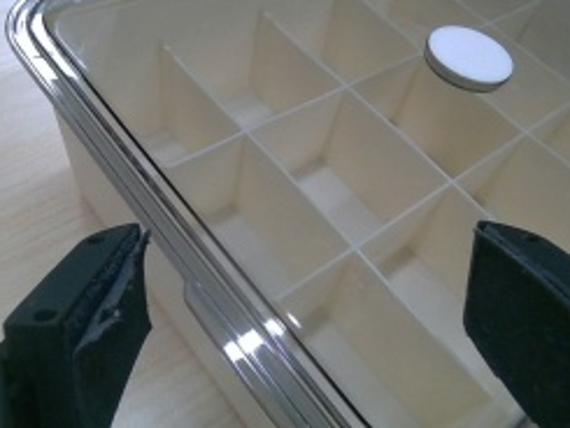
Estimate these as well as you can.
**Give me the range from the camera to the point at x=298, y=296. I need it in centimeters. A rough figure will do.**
17 centimeters

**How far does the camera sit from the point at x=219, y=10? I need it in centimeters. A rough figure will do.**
23 centimeters

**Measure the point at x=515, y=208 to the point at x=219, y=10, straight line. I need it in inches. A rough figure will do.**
7 inches

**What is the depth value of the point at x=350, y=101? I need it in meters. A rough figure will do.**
0.23 meters

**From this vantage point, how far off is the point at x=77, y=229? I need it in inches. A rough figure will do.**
8 inches

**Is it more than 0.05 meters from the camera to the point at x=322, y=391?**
yep

